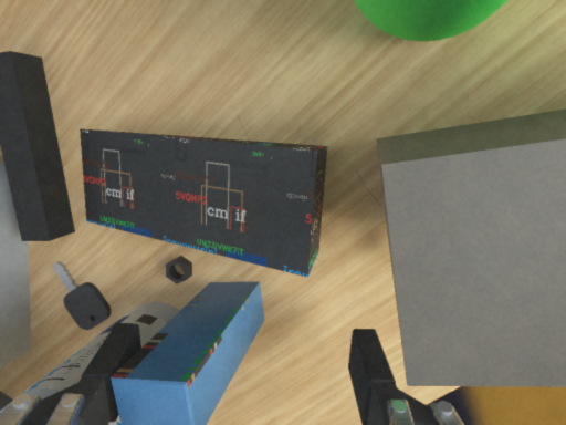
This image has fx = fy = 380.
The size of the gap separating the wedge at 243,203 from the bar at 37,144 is 0.4 inches.
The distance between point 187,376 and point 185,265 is 3.4 inches.
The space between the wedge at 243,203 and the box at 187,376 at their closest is 0.8 inches.
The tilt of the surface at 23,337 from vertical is 0°.
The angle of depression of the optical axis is 72°.
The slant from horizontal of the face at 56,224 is 90°.
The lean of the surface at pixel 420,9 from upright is 0°.
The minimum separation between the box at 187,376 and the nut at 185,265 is 0.4 inches.
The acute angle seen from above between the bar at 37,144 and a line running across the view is 86°.
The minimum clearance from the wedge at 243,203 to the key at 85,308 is 1.3 inches.
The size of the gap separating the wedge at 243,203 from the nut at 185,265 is 0.5 inches.
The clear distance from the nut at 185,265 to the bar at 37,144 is 2.5 inches.
